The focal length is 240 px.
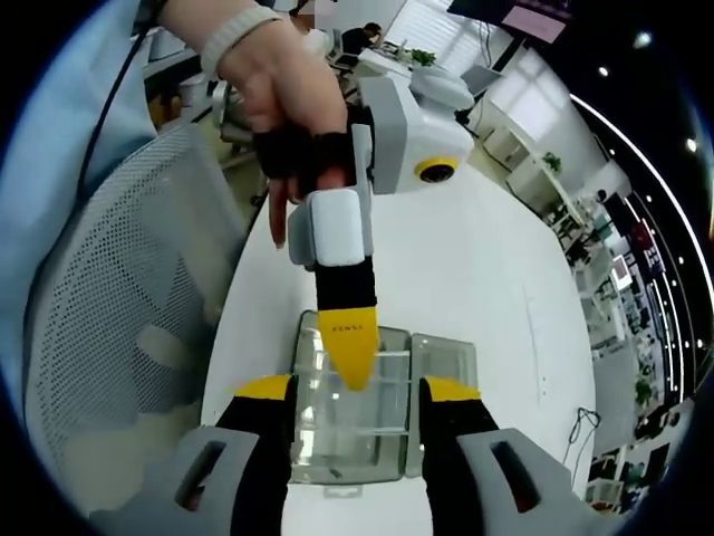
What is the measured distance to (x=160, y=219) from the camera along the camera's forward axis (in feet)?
0.49

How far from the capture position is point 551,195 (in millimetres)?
2738

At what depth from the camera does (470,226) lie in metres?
0.48

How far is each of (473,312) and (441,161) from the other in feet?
1.01

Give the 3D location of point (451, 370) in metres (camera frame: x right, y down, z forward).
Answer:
(0.116, 0.121, 0.260)

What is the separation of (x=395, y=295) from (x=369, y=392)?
13.3 centimetres

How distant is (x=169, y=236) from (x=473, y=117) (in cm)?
507.1

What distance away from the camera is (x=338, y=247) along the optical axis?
92mm

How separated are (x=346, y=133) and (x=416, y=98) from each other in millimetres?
50

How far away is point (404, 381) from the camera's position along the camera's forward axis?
22.2cm

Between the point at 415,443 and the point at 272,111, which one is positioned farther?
the point at 415,443

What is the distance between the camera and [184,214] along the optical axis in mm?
177

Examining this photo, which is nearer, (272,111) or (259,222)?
(272,111)

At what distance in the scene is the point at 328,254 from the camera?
93 millimetres

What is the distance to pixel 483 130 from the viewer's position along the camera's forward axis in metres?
3.63

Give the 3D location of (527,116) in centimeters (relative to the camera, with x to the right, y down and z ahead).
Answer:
(338.2, -312.6, 300.5)

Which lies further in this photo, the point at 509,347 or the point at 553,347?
the point at 553,347

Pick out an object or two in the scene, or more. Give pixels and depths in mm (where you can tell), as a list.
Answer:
- divider (385, 431): 213 mm
- box (446, 362): 263 mm
- mesh office chair (124, 290)
